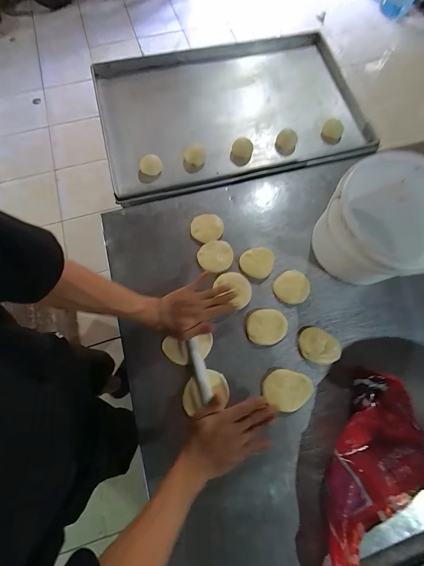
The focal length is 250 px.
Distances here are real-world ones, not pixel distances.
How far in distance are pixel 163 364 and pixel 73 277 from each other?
0.845 ft

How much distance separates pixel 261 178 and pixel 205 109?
0.937ft

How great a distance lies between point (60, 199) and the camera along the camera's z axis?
1573mm

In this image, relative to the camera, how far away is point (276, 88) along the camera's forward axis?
2.407 ft

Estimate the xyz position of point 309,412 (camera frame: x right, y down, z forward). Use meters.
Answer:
(0.184, 0.245, 0.486)

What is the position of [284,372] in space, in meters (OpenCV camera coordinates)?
(0.140, 0.173, 0.496)

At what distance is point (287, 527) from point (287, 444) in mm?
118

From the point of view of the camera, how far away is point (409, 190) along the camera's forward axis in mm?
518

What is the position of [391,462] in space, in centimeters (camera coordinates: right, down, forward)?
(29.1, 29.1, 42.0)

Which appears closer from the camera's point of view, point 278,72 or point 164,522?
point 164,522

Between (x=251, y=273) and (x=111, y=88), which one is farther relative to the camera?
(x=111, y=88)

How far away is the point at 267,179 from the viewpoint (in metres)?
0.647

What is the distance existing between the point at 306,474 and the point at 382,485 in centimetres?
11.3

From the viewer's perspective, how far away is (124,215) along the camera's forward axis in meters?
0.601

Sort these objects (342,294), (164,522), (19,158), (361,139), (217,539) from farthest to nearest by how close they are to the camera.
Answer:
(19,158)
(361,139)
(342,294)
(217,539)
(164,522)

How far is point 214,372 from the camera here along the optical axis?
50.2 centimetres

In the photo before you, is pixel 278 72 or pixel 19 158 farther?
pixel 19 158

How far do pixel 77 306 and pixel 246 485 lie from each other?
41.3 centimetres

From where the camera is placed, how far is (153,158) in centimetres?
65.0

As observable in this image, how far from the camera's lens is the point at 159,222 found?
1.954ft

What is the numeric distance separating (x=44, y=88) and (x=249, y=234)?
94.29 inches

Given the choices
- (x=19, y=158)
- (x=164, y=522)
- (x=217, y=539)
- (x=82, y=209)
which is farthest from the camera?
(x=19, y=158)

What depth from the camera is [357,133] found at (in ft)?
2.291
